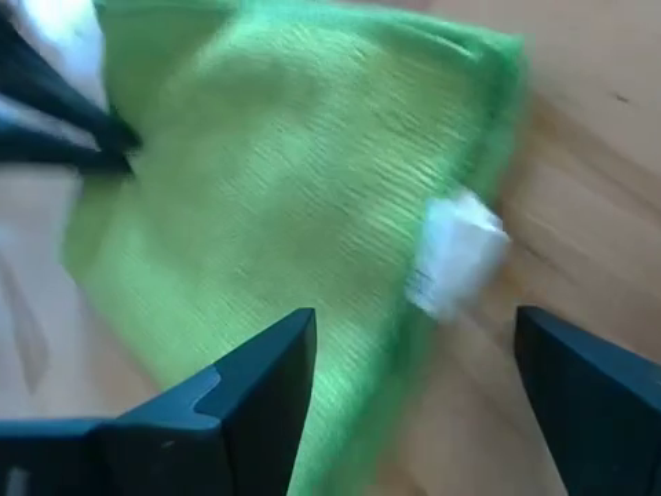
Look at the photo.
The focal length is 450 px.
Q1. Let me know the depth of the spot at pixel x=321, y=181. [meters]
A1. 0.141 m.

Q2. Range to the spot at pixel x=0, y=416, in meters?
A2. 0.298 m.

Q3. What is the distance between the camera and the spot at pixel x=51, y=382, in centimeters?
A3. 25.9 cm.

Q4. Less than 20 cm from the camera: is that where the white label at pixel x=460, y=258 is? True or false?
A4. True.

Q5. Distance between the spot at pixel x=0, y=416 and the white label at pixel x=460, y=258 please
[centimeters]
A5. 31.8 cm.

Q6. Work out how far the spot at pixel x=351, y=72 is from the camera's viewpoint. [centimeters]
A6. 13.6 cm.

